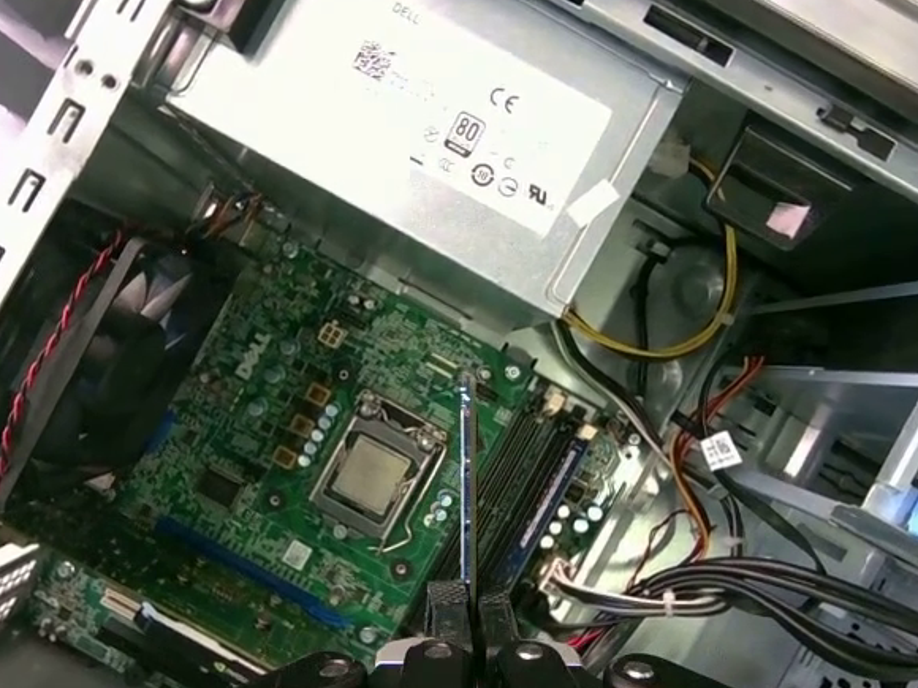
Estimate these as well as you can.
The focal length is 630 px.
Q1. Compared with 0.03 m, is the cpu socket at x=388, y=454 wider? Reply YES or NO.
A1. YES.

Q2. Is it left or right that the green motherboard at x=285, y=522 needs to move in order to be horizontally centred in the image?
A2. Right.

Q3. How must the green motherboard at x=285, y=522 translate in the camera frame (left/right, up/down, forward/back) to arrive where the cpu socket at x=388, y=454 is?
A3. Right: 0.054 m, up: 0.036 m and back: 0.006 m.

